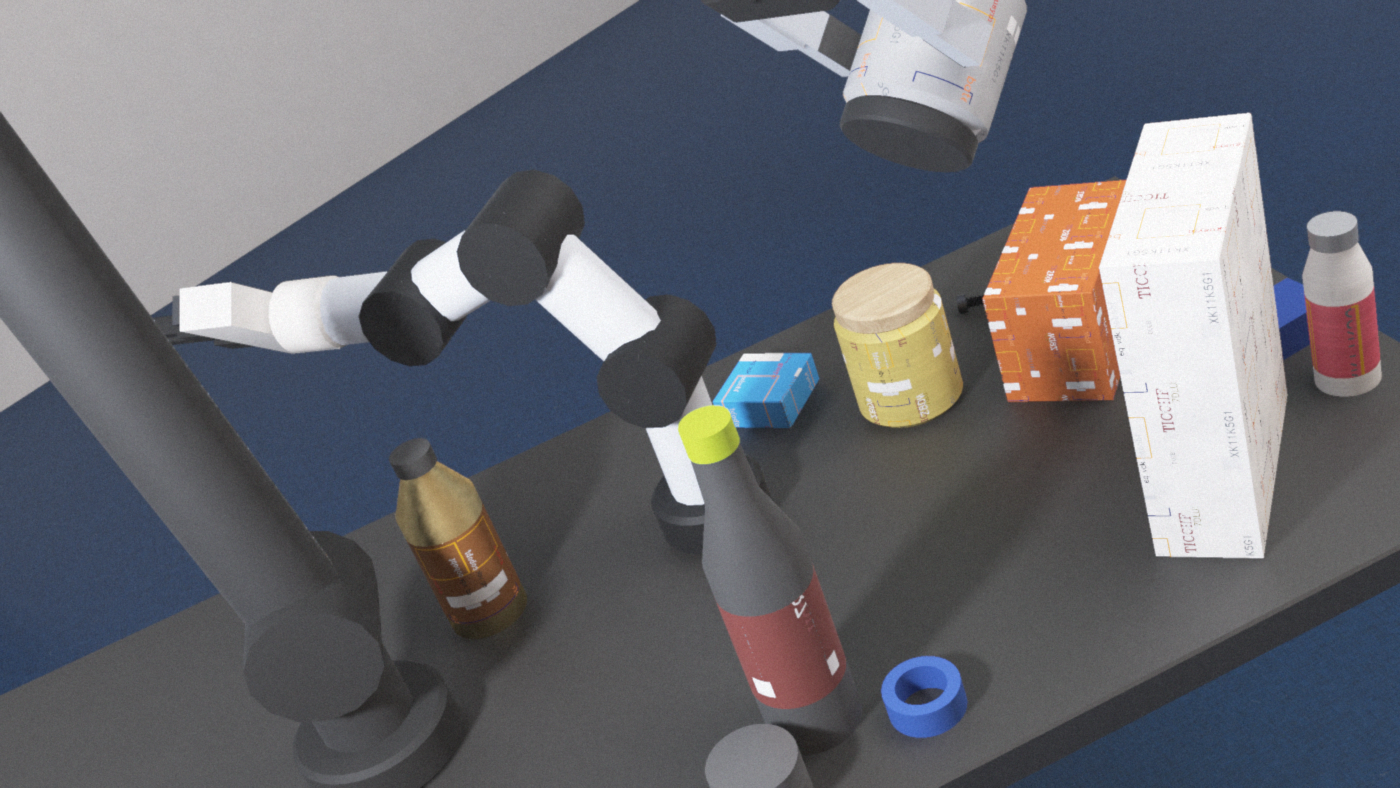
Prompt: Depth reading at the box at (x=1198, y=336)?
a: 895 millimeters
b: 597 millimeters
c: 398 millimeters
d: 265 millimeters
Response: a

Prompt: Compute the norm of the vector from point (x=54, y=233) to the bottle at (x=455, y=543).
a: 693 millimeters
b: 1314 millimeters
c: 2490 millimeters
d: 366 millimeters
Response: d

Prompt: What's the camera's distance to point (x=169, y=394)?
a: 3674 millimeters
b: 892 millimeters
c: 1811 millimeters
Response: b

Prompt: Of the jar at (x=897, y=345) and point (x=54, y=233), which has the smaller depth?
a: the jar at (x=897, y=345)
b: point (x=54, y=233)
Response: b

Prompt: What distance is there between the jar at (x=897, y=345) and point (x=169, y=394)?
a: 511 millimeters
b: 967 millimeters
Response: a

